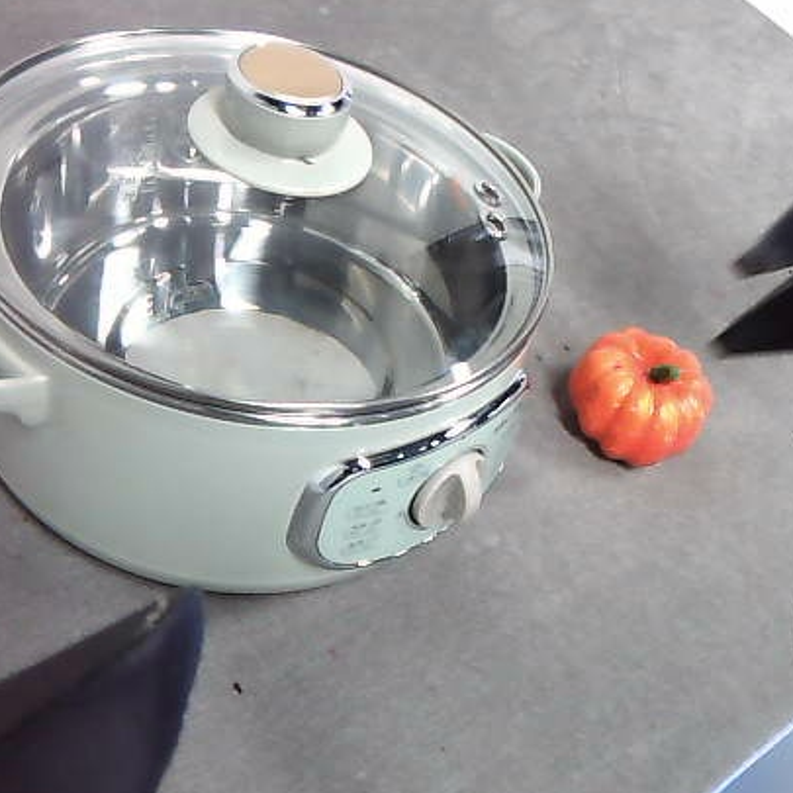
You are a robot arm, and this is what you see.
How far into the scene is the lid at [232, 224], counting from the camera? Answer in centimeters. Approximately 45.2 centimeters.
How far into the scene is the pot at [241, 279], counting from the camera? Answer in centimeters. Approximately 47.8 centimeters.
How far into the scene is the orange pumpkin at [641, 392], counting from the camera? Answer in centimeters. Approximately 50.5 centimeters.
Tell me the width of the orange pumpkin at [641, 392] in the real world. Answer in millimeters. Approximately 81 millimeters.
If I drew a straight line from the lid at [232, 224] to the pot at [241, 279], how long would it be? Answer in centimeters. Approximately 3.5 centimeters.
